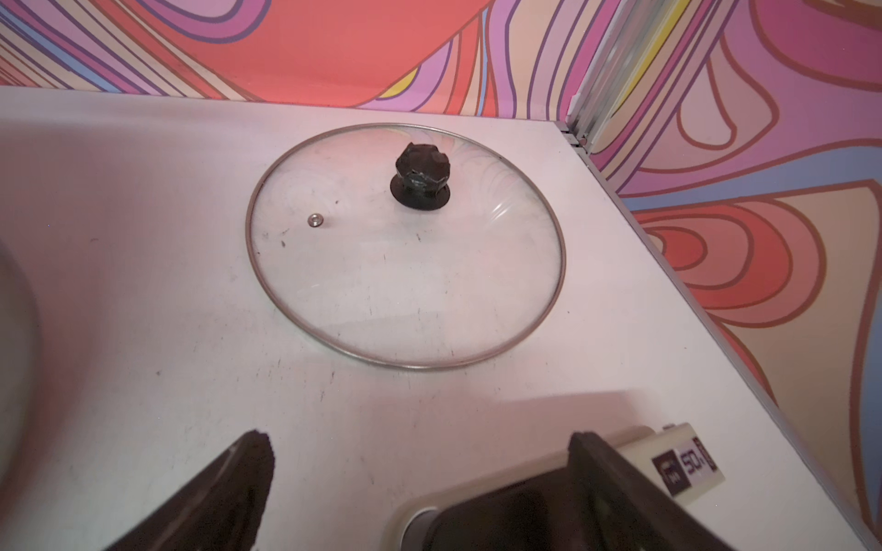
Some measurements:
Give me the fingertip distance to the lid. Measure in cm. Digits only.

16.1

